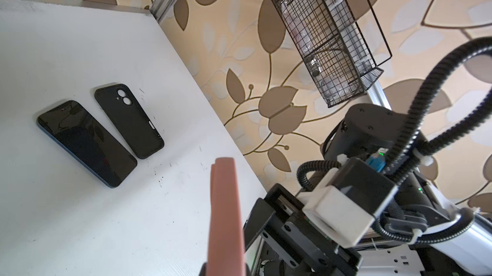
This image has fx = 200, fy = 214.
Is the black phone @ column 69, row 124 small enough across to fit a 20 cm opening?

yes

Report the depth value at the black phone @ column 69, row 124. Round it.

32 cm

